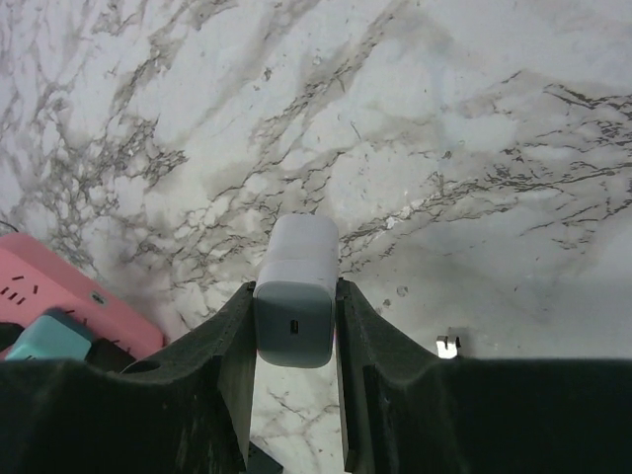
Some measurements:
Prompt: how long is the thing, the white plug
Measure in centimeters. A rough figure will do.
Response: 6 cm

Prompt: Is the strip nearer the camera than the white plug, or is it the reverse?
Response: The white plug

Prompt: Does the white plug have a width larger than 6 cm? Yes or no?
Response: No

